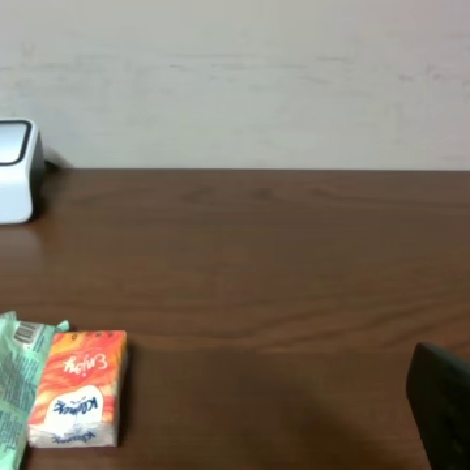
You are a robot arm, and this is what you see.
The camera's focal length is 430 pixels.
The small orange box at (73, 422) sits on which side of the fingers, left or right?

left

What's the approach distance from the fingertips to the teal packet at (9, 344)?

about 15.2 cm

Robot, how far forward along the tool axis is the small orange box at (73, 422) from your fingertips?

about 10.1 cm

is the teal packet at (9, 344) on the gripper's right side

no

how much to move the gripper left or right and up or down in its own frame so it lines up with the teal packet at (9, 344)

left 11.9 cm, then down 11.3 cm

